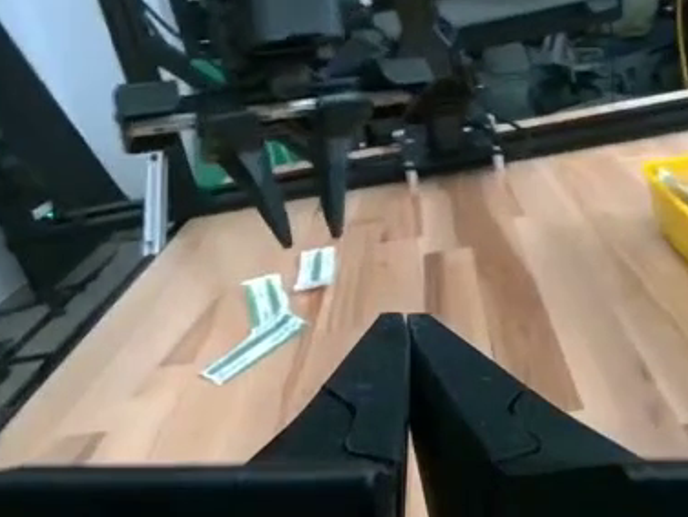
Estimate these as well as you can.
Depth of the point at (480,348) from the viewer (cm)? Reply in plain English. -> The scene depth at the point at (480,348) is 40.2 centimetres.
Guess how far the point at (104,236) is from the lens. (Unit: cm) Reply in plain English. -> In this image, the depth of the point at (104,236) is roughly 85.4 centimetres.
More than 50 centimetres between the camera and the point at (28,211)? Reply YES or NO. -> YES
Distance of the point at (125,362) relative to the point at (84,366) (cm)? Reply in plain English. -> A straight line from the point at (84,366) to the point at (125,362) would be 4.0 centimetres long.
